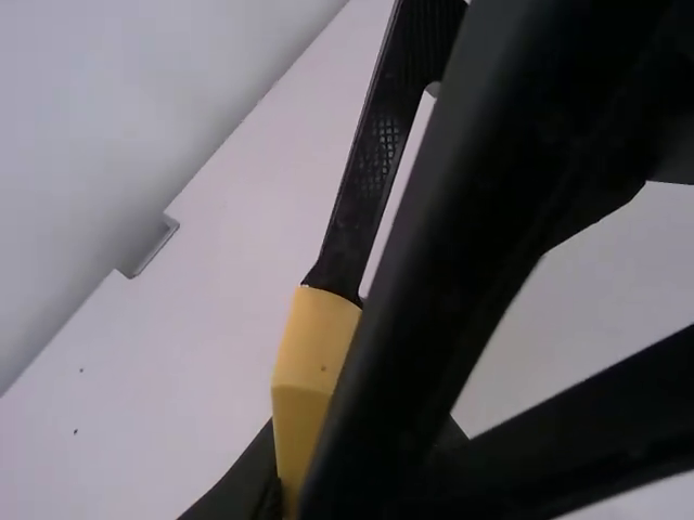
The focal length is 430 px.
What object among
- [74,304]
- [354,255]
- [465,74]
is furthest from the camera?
[74,304]

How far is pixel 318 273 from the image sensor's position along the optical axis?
0.08 metres

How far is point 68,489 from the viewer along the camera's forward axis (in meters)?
0.30

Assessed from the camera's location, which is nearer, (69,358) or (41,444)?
(41,444)

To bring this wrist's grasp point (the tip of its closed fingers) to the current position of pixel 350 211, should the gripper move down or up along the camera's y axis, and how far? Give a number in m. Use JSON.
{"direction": "up", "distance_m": 0.045}

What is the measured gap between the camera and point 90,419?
1.042ft

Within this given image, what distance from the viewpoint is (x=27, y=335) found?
0.37m

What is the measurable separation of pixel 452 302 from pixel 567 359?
25.0cm

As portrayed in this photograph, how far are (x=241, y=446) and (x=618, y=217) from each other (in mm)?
293

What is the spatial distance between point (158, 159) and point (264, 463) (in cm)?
40.2

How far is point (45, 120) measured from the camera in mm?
317

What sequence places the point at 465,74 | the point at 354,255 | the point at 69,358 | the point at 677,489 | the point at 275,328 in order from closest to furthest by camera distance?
the point at 465,74
the point at 354,255
the point at 677,489
the point at 275,328
the point at 69,358

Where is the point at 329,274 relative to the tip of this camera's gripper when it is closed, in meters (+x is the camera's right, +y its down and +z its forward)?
(-0.006, -0.032, -0.011)

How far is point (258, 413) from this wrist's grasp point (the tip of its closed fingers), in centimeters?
21.2

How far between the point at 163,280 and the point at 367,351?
0.36 meters

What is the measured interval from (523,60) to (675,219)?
1.004 ft

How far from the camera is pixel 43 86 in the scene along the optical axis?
0.31 metres

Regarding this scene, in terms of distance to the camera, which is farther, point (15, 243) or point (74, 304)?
point (74, 304)

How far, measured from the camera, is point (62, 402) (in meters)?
0.33

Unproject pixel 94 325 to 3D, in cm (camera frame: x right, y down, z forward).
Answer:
(-22.4, 5.3, 35.9)

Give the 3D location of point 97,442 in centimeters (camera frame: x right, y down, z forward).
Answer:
(-19.0, 13.1, 30.7)

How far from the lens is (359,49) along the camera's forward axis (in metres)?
0.43

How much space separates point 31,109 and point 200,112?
0.14 meters

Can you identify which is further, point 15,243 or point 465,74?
point 15,243

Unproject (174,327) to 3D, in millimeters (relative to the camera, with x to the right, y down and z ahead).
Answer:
(-145, 51, 335)

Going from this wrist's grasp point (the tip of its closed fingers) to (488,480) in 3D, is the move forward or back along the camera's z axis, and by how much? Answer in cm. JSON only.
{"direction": "back", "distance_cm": 4.8}

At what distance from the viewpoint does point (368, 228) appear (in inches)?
3.28
